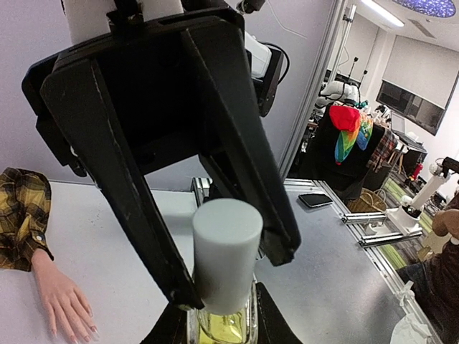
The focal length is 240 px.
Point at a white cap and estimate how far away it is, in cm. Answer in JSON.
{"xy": [226, 225], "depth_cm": 5.6}
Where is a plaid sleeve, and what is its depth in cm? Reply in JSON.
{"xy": [24, 189], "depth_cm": 50.9}
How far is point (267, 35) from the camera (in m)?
0.59
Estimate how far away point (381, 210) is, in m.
1.91
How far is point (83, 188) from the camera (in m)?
0.67
